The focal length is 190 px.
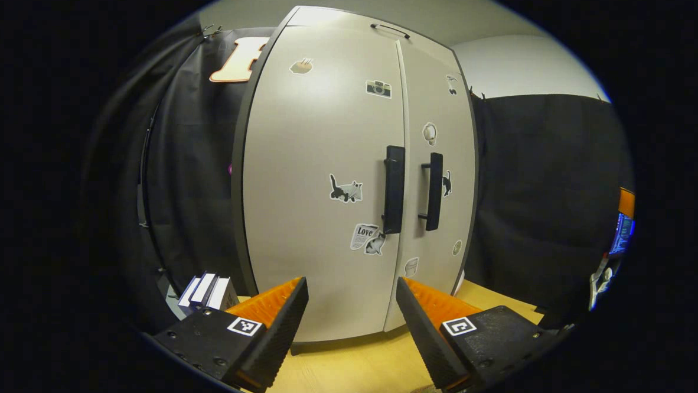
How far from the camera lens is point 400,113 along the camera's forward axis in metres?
0.27

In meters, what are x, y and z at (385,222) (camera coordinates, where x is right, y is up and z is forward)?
(0.051, -0.041, 0.254)

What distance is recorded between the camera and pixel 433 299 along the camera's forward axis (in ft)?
0.33

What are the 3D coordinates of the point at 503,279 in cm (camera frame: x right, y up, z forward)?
(92.9, -56.8, 74.3)

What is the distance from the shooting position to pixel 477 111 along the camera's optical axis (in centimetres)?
101.7

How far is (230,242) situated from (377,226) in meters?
0.54

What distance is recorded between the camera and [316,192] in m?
0.24

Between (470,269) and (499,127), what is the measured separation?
44.30 inches

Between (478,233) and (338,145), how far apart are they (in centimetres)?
121.6

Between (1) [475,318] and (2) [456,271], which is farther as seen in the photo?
(2) [456,271]

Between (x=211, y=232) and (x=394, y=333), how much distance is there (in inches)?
28.13

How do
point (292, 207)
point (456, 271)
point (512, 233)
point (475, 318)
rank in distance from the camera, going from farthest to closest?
1. point (512, 233)
2. point (456, 271)
3. point (292, 207)
4. point (475, 318)

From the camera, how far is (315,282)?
255 millimetres

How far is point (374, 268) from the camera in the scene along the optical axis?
28.0 cm

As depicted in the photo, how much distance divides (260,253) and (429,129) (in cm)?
35.1

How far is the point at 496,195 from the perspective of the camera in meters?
0.93

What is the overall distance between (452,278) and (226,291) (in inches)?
22.72

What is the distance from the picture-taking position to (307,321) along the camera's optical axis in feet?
0.85

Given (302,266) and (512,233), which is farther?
(512,233)

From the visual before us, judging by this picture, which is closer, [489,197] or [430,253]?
[430,253]

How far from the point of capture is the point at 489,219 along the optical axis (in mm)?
951

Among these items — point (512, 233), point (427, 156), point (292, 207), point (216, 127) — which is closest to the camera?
point (292, 207)

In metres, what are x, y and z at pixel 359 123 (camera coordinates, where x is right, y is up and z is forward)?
(0.015, 0.119, 0.251)
